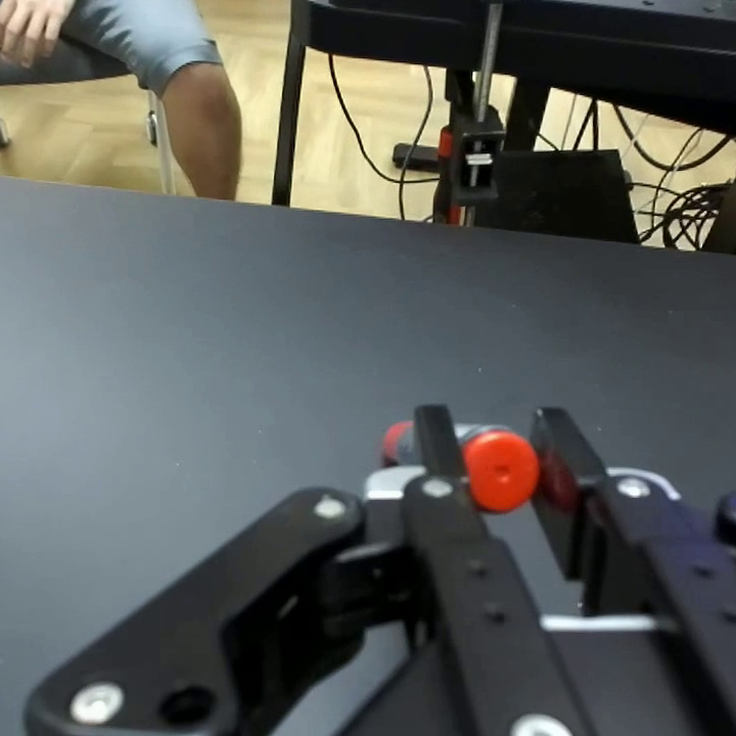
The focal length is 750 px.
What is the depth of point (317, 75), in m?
2.036
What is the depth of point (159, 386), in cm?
30.3
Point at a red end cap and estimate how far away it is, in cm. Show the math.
Location: (500, 453)
Opposite edges: (495, 430), (511, 509)
Size in the image = sqrt((511 - 495)**2 + (509 - 430)**2) = 81 px
Physical size ~ 1.6 cm
Depth = focal length * physical size / size in the image = 750 * 1.6 / 81 = 14.8 cm
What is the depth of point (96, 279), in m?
0.347
